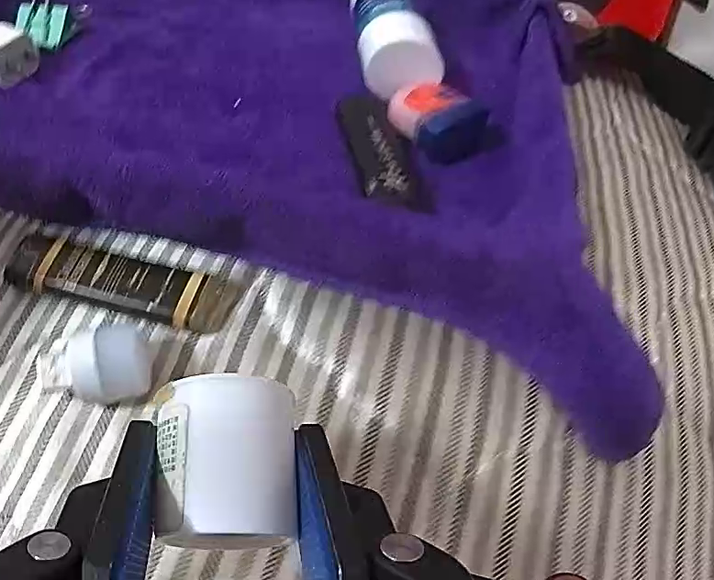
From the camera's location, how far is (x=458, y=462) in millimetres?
161

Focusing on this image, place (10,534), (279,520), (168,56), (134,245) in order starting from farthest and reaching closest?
(168,56) > (134,245) > (10,534) > (279,520)

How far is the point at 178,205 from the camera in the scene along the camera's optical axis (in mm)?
172

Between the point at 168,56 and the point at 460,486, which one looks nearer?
the point at 460,486

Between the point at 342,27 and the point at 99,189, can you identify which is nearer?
the point at 99,189

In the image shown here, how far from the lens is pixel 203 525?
8.9cm

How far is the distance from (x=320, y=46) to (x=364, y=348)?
0.175m

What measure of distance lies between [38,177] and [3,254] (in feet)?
0.126

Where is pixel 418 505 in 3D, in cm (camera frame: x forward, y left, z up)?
(15.3, -2.0, -6.0)

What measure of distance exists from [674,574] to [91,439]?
0.625 ft

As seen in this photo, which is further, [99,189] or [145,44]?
[145,44]

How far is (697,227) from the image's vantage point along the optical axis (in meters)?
0.238

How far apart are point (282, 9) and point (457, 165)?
5.98 inches

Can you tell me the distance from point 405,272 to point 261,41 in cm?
17.5

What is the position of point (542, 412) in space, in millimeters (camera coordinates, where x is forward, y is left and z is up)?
(173, -61, -38)

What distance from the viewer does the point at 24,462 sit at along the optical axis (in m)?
0.144

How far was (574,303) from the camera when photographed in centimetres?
15.9

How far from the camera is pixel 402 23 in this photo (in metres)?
0.234

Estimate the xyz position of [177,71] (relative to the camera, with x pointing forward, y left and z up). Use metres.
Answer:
(0.257, 0.086, 0.111)

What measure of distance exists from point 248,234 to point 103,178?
52mm

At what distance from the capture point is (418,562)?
0.074m

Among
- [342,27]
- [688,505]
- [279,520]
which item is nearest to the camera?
[279,520]

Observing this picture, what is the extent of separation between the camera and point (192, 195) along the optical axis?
16.9 cm
